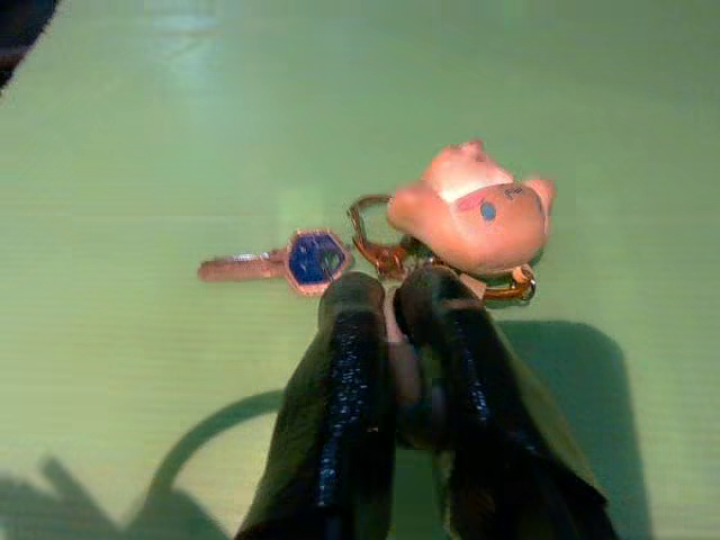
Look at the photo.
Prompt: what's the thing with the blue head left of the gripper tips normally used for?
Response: It's a key, used for opening and closing a lock.

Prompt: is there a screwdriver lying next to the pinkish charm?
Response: No, there's no screwdriver in view.

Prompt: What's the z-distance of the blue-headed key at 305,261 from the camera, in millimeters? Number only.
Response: 133

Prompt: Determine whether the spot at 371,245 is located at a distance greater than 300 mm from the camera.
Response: no

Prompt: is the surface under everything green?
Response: Yes, it's green

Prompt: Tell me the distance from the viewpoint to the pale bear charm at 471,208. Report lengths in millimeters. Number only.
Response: 118

